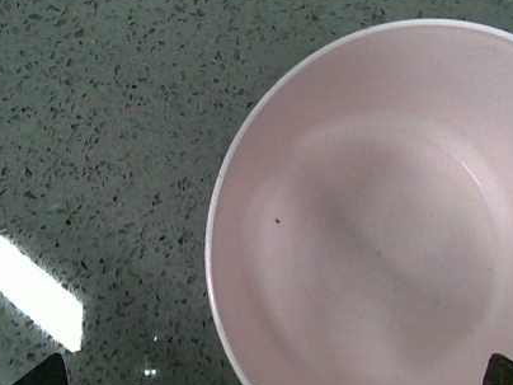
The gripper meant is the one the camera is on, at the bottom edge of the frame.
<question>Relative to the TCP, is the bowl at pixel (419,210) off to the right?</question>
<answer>yes</answer>
